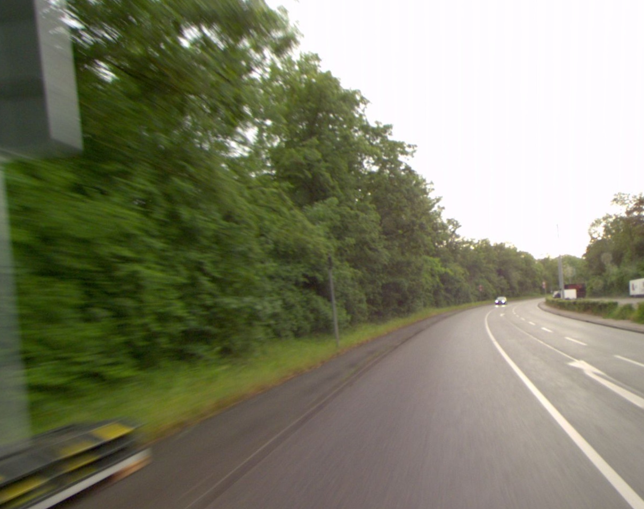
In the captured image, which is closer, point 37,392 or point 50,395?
point 37,392

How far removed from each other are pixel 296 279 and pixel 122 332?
10547 millimetres

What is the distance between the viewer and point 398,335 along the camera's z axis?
69.1 ft

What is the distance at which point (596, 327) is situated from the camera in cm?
2018

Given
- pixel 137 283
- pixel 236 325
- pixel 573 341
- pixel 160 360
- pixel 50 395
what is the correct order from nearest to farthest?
pixel 50 395, pixel 137 283, pixel 160 360, pixel 236 325, pixel 573 341

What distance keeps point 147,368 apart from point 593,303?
28.4 metres

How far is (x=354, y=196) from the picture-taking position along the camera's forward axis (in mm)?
26507

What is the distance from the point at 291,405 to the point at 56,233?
4.05 metres

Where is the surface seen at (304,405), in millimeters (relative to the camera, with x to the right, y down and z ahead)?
(-205, 2351, 7663)

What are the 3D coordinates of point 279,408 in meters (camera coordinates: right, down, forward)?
(-0.58, 2.37, 7.66)

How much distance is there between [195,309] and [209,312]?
0.57 metres

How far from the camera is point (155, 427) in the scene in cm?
616

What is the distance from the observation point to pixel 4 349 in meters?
7.34

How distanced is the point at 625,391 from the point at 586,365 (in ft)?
10.2

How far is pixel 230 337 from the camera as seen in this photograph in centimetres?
1256

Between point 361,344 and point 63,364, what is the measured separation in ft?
34.1

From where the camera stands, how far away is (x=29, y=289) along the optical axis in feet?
26.4

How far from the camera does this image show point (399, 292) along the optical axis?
37630 mm

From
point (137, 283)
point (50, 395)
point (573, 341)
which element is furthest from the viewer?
point (573, 341)

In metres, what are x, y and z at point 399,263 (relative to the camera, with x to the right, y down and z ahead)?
(5.69, 0.61, 34.06)

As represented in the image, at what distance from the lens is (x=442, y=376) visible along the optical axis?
386 inches

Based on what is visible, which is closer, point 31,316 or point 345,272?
point 31,316

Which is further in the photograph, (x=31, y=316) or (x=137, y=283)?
(x=137, y=283)
